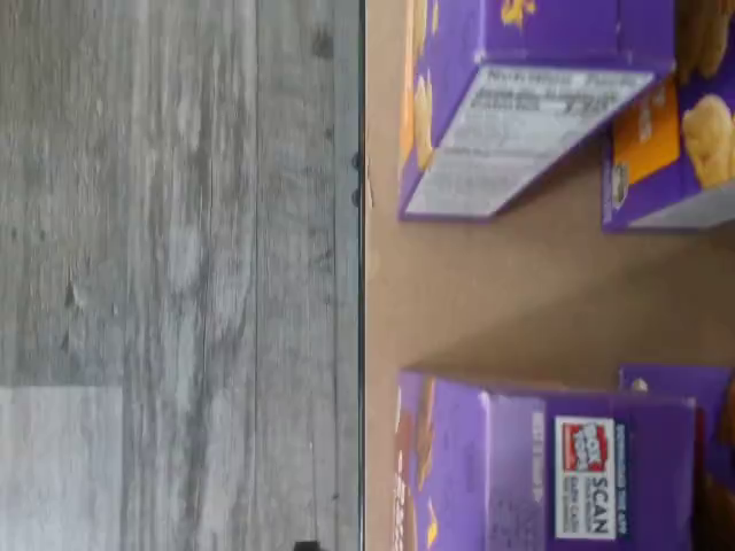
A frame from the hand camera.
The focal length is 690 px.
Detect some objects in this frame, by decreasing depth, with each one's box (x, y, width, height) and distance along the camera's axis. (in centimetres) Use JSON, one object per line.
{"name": "purple snack box", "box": [602, 23, 133, 209], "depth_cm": 28.8}
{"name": "purple snack box", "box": [619, 364, 116, 127], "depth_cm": 26.7}
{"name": "purple snack box", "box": [400, 0, 275, 220], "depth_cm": 17.7}
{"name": "purple snack box", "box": [392, 372, 303, 179], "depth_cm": 15.4}

